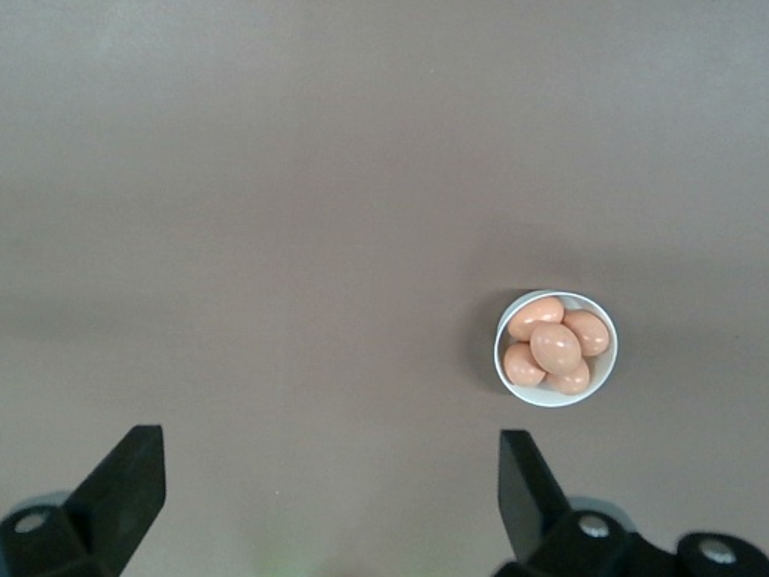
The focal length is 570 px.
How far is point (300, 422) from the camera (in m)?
0.622
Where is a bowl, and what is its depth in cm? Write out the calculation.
Pixel: (539, 394)
Endpoints: (495, 348), (617, 348)
Size in the image = 617 - 495 = 122 px
Physical size ≈ 12.0 cm
Depth = focal length · physical size / size in the image = 570 · 12.0 / 122 = 56.1 cm
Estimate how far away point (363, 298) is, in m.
0.591
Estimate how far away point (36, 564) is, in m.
0.095
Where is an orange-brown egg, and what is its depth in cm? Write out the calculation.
Pixel: (585, 323)
Endpoints: (574, 310), (602, 352)
Size in the image = √((602 - 574)² + (352 - 310)²) = 50 px
Physical size ≈ 4.8 cm
Depth = focal length · physical size / size in the image = 570 · 4.8 / 50 = 54.7 cm
